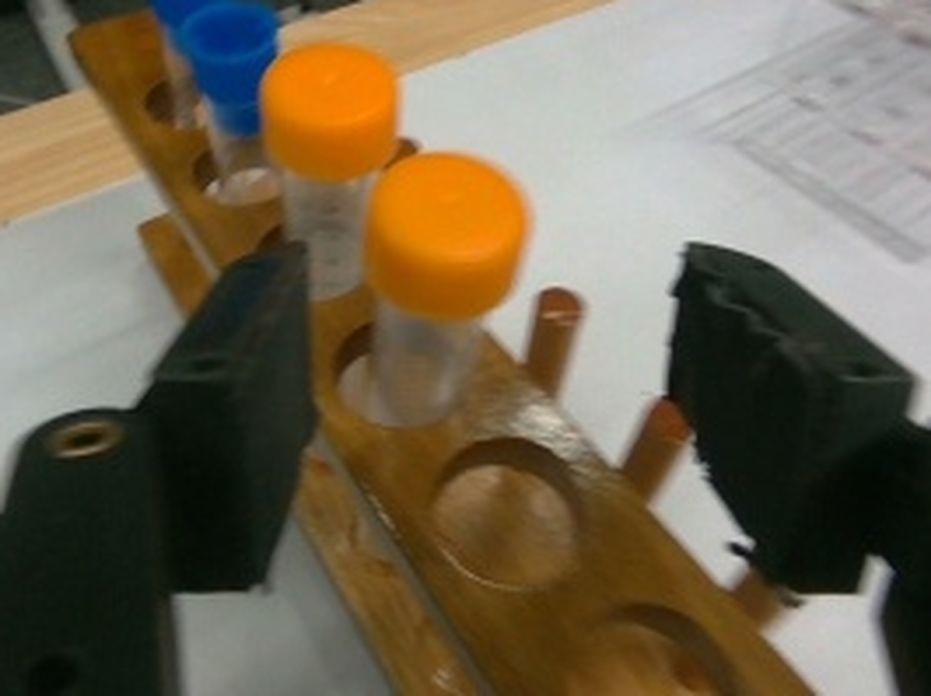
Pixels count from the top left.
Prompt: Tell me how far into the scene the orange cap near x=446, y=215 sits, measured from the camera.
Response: That's 0.095 meters.

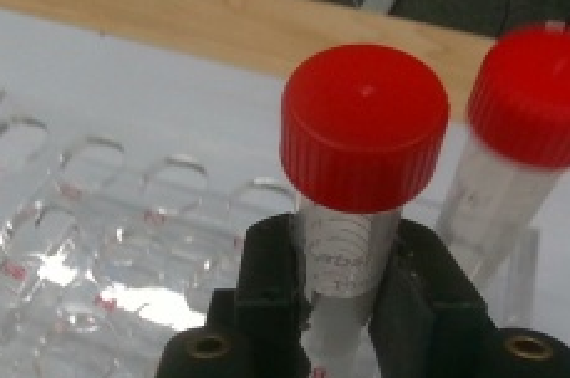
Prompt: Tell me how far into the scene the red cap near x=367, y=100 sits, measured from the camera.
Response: That's 0.051 meters.

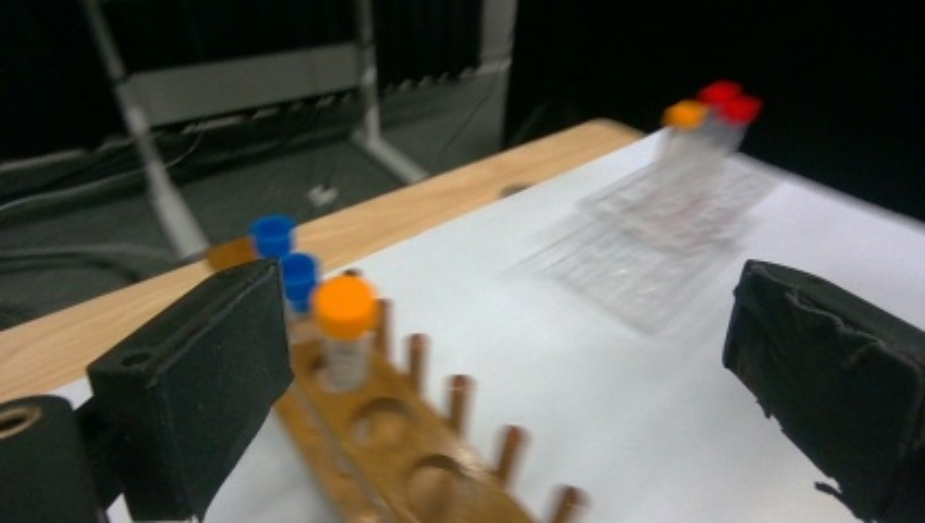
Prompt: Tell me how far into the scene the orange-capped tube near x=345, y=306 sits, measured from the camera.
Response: That's 0.156 meters.

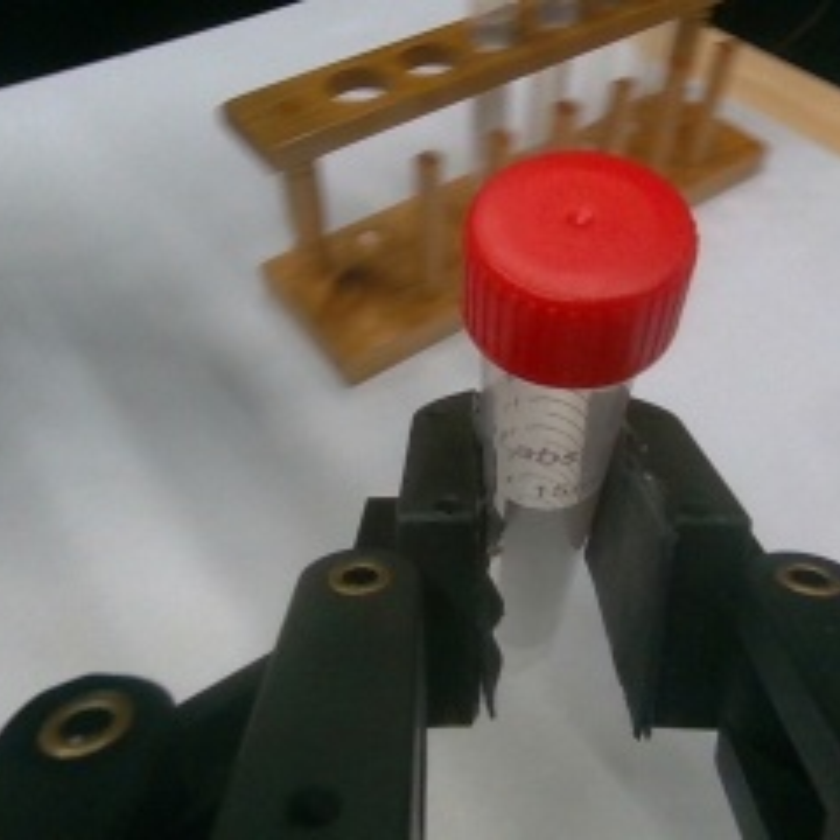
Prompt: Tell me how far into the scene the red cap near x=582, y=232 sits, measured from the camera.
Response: That's 0.056 meters.

